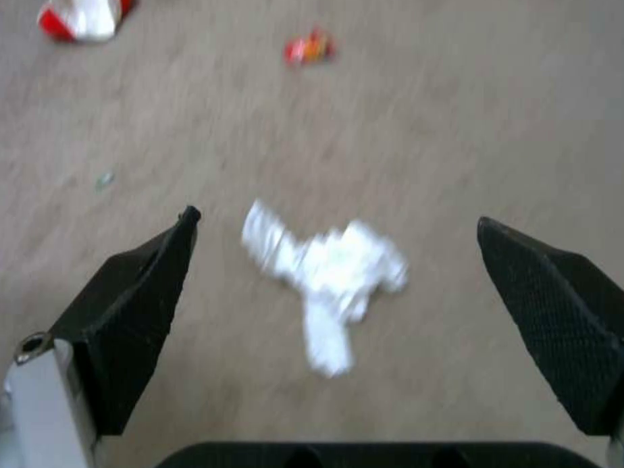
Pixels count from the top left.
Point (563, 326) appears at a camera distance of 0.08 m.
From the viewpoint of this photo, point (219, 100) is 0.45 m away.
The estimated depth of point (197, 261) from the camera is 0.34 m.
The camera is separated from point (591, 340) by 0.07 m.
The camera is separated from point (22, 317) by 0.33 m.
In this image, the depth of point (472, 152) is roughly 0.37 m.
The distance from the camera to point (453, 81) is 0.43 m.
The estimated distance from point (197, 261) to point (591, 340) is 0.32 m.
